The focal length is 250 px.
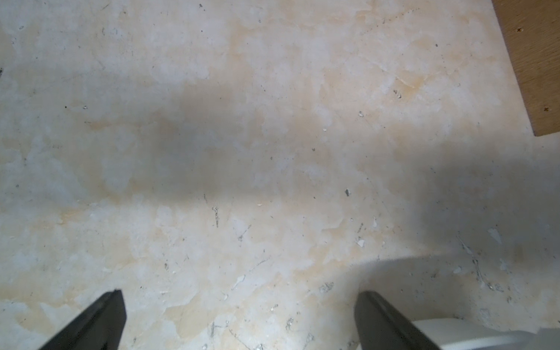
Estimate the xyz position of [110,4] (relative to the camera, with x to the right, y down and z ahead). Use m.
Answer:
(-0.160, -0.151, 0.208)

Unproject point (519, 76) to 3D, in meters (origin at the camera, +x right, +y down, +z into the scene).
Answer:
(0.295, -0.116, 0.348)

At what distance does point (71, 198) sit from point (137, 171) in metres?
0.053

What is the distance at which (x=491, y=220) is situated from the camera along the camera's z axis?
305 mm

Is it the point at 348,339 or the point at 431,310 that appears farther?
the point at 431,310

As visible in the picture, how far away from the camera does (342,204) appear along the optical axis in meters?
0.253

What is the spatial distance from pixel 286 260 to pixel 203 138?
0.417ft

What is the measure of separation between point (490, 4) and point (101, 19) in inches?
18.62

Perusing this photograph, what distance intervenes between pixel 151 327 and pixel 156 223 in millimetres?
74

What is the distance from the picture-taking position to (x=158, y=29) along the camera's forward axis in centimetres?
21.9

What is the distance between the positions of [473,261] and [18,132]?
0.439 m

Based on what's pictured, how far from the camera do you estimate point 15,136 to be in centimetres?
17.3

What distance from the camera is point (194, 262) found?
20.4 centimetres

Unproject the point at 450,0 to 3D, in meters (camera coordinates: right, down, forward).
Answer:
(0.213, -0.208, 0.338)

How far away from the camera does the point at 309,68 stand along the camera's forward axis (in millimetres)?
264

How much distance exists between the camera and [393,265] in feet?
0.855

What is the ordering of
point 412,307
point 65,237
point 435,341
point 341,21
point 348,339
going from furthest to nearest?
point 341,21 > point 412,307 > point 348,339 > point 435,341 > point 65,237

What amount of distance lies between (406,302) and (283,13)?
0.299 metres

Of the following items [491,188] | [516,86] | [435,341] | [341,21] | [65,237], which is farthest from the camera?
[516,86]

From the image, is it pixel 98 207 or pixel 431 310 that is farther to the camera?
pixel 431 310

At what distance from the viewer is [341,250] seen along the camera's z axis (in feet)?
0.806

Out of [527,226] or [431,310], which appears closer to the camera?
[431,310]

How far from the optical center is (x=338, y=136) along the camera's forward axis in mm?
262
